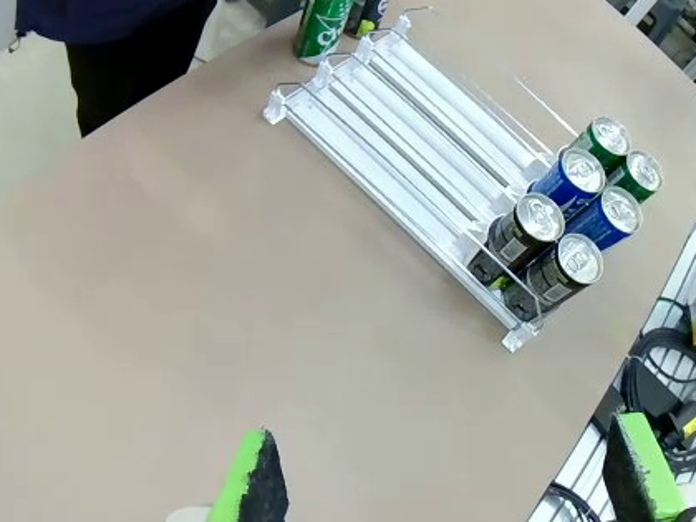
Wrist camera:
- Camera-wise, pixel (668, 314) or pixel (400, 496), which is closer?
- pixel (400, 496)
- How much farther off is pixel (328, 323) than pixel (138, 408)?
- 7.8 centimetres
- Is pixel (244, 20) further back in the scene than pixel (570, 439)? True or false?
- true
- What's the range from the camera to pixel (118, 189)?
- 57.7 centimetres
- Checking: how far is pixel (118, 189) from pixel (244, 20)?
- 154.7 centimetres
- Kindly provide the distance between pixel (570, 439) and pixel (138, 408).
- 43.6 centimetres
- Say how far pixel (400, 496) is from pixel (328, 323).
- 17.7 centimetres
